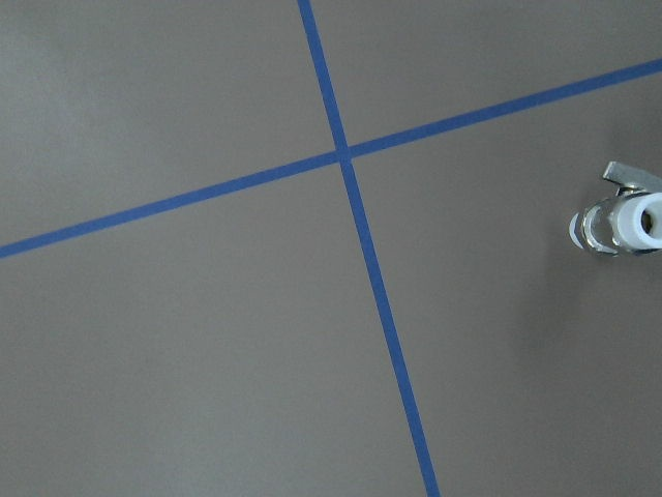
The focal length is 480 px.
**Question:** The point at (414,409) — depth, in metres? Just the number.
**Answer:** 0.395

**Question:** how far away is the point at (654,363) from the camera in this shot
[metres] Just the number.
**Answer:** 0.379

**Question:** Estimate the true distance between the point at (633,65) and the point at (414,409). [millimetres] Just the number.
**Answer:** 327

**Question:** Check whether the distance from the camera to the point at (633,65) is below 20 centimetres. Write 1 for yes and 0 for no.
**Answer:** 0

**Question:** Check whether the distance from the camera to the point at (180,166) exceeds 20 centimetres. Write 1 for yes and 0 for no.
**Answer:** 1

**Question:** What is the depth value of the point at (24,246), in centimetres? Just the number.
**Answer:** 42.2

